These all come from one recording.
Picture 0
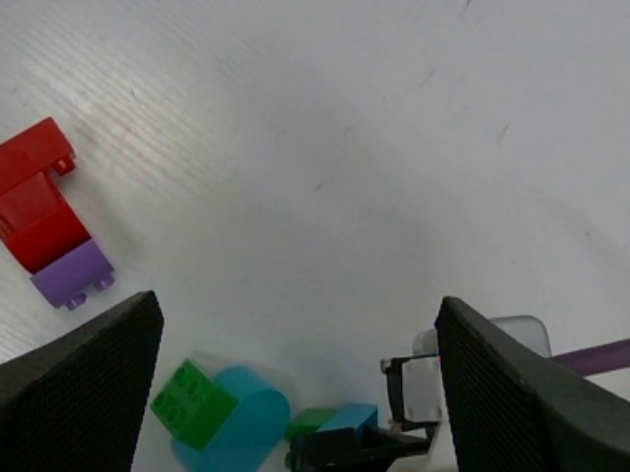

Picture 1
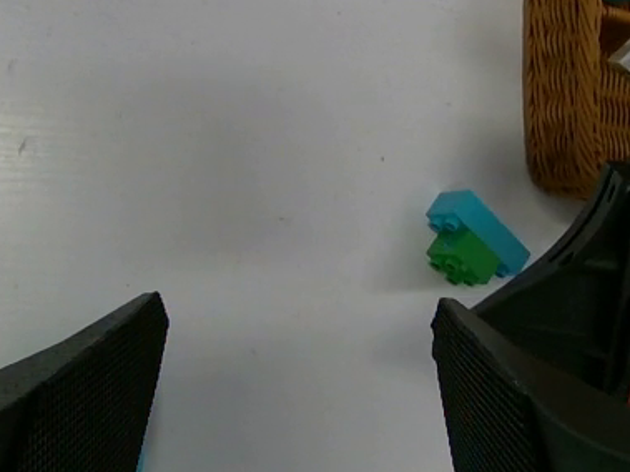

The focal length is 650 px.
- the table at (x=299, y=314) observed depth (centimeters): 38.4
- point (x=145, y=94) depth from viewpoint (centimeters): 34.9
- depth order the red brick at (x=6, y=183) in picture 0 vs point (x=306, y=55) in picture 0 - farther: point (x=306, y=55) in picture 0
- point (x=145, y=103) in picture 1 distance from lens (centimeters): 34.9
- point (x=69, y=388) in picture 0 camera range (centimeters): 9.9
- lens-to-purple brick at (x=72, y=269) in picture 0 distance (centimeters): 29.3
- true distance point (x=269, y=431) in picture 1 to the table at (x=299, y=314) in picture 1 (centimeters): 6.9
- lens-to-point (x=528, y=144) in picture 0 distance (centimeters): 43.5
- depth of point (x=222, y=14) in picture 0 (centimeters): 37.4
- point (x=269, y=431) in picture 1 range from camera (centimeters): 37.6
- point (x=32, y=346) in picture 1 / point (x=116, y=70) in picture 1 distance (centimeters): 14.8
